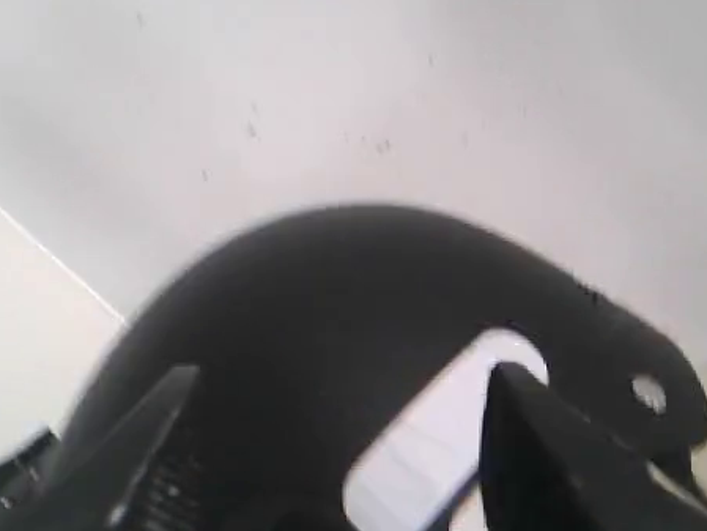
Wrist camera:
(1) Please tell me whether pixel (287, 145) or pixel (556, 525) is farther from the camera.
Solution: pixel (287, 145)
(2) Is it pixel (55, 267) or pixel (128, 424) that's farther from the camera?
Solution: pixel (55, 267)
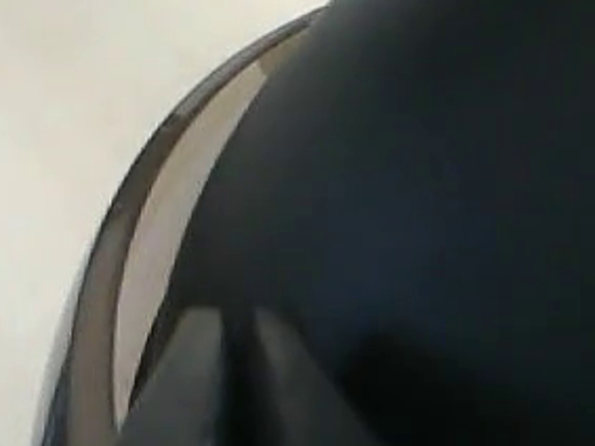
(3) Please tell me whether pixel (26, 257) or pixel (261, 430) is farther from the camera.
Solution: pixel (26, 257)
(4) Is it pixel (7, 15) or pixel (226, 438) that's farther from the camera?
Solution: pixel (7, 15)
